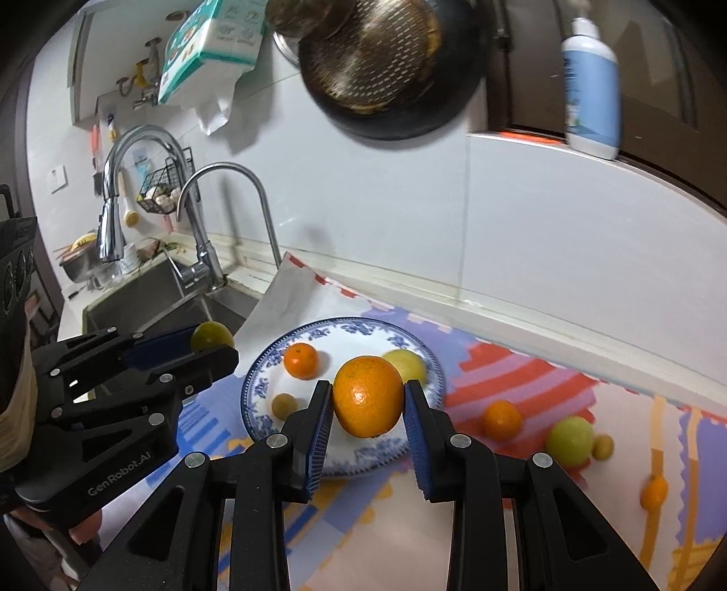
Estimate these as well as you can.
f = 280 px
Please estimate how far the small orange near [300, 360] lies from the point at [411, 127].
roughly 27.5 cm
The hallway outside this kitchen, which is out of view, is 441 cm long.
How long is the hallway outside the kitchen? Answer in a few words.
441 cm
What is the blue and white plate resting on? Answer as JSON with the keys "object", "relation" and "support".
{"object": "blue and white plate", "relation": "on", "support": "colourful patterned mat"}
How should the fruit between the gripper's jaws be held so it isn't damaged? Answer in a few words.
Gently, without squeezing hard
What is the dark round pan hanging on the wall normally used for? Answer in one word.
Cooking
